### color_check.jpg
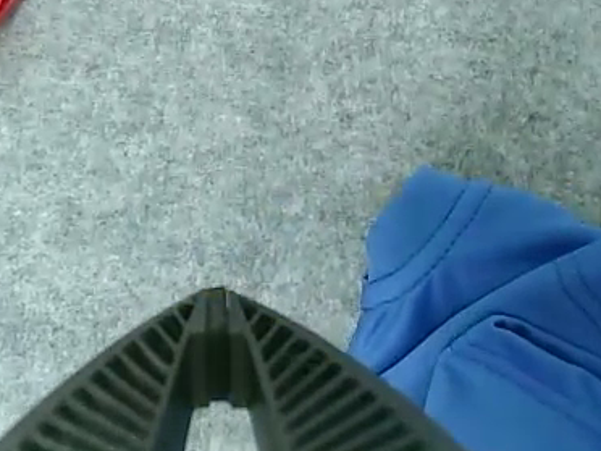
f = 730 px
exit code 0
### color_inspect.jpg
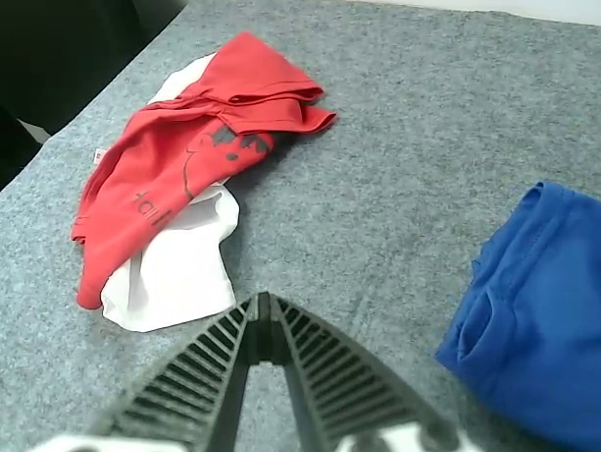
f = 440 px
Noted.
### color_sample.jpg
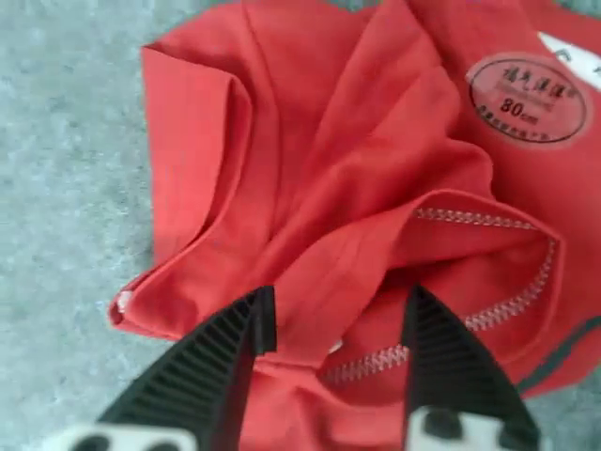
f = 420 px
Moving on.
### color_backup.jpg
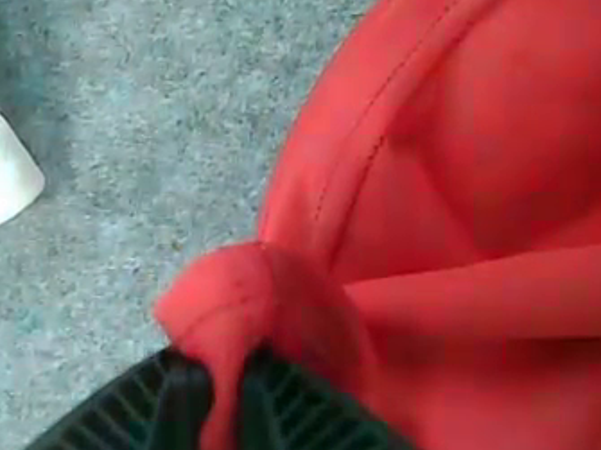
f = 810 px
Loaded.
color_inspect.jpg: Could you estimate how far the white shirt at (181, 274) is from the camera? 319mm
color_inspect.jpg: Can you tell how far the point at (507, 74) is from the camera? 410mm
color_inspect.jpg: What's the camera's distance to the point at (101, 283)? 317mm
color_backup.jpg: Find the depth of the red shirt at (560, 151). 161mm
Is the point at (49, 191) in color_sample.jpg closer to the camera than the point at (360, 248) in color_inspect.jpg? yes
